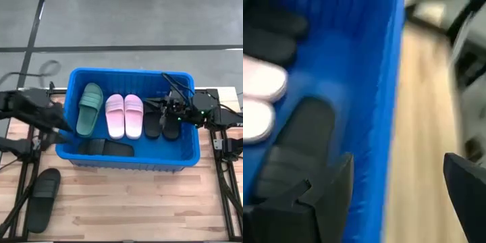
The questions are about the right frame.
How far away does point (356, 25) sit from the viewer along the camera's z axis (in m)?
0.572

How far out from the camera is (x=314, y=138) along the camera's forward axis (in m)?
0.428

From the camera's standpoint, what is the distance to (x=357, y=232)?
0.726 ft

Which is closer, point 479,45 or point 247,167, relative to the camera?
point 247,167

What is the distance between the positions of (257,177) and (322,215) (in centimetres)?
34.6

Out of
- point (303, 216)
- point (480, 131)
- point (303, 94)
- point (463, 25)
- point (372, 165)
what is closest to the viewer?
point (303, 216)

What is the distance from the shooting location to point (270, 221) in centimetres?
4.0

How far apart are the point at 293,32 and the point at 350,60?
0.144 m

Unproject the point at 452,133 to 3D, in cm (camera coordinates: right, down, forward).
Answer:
(23.7, 3.4, 57.5)

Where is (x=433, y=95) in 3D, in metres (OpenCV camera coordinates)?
(0.197, -0.075, 0.615)

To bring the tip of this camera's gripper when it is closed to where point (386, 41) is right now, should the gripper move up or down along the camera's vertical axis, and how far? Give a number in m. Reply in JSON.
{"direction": "up", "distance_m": 0.146}

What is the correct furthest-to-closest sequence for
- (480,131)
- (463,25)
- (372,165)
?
(480,131) → (463,25) → (372,165)

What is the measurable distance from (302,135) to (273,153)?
6.1cm

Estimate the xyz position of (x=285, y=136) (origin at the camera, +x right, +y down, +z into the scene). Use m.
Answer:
(-0.143, 0.026, 0.406)

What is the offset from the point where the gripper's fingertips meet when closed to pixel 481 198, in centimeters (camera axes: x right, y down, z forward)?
(2.2, 0.6, -3.8)

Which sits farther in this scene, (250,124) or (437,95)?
(437,95)

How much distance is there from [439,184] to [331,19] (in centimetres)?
48.9

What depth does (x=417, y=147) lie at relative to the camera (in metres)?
0.520

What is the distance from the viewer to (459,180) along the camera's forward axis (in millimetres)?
86

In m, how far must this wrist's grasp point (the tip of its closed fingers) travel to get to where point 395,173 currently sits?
0.376

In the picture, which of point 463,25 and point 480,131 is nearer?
point 463,25

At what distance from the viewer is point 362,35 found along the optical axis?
0.573 metres

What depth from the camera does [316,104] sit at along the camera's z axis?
457mm

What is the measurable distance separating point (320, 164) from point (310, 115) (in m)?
0.101

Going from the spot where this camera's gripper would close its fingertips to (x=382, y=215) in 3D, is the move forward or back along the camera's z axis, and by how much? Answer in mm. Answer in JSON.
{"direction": "forward", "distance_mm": 115}

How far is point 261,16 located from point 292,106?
0.212 meters

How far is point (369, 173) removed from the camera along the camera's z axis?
0.247 m
